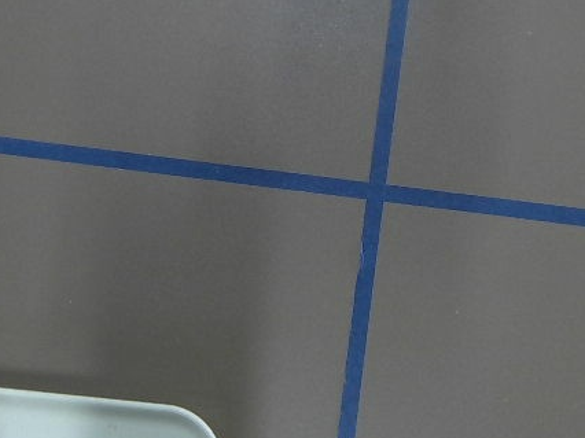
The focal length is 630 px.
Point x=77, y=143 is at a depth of 14.7 in.
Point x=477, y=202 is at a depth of 14.5 in.
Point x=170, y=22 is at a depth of 14.8 in.
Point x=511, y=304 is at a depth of 14.3 in.
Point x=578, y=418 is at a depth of 14.2 in.
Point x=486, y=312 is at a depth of 14.3 in.
